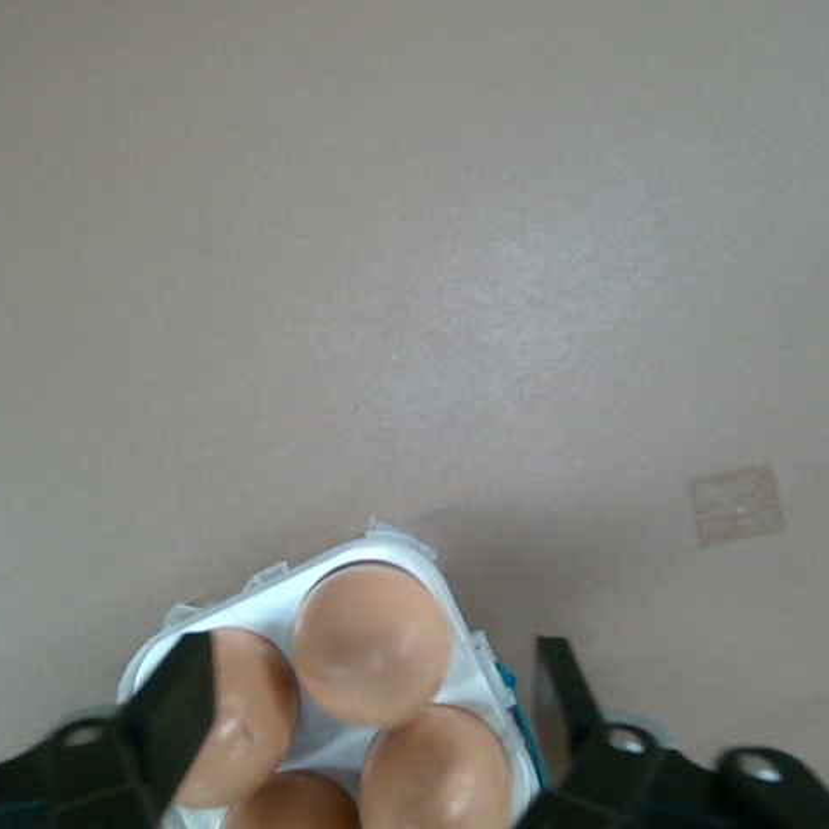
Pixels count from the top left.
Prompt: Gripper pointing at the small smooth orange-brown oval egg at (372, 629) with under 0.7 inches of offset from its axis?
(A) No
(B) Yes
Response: B

